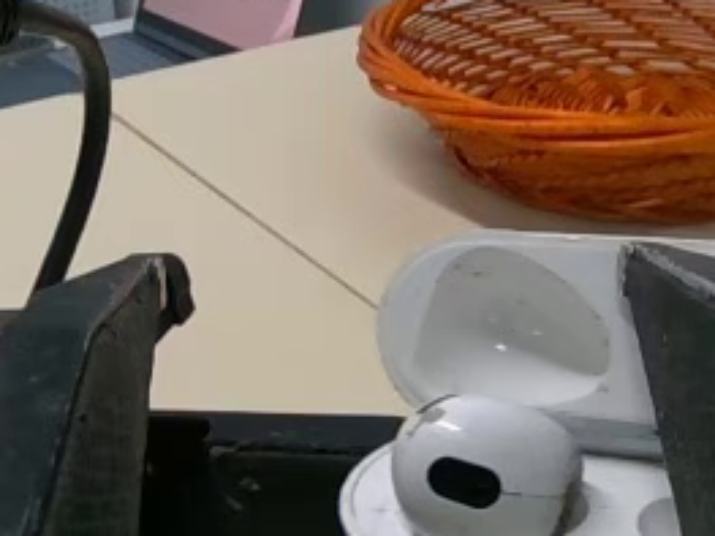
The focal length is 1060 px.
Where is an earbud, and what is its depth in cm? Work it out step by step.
Position in the image: (487, 474)
Endpoints: (392, 473), (580, 473)
Apparent span = 580 − 392 = 188 px
Real span ≈ 1.8 cm
Distance from the camera = focal length × real span / apparent span = 1060 × 1.8 / 188 = 10.1 cm
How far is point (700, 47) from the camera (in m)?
0.666
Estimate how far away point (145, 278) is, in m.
0.093
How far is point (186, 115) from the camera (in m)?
0.677
